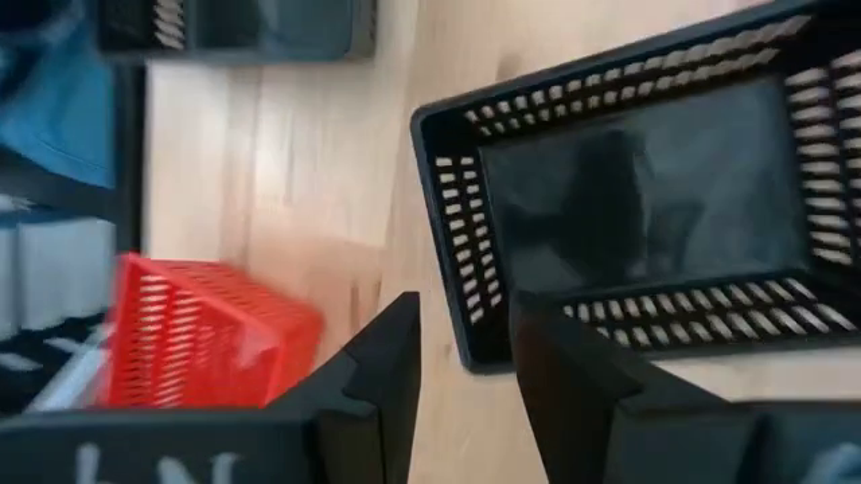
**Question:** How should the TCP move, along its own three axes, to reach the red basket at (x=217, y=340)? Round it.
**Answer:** Estimate: 15cm to the left, 10cm down and 14cm forward.

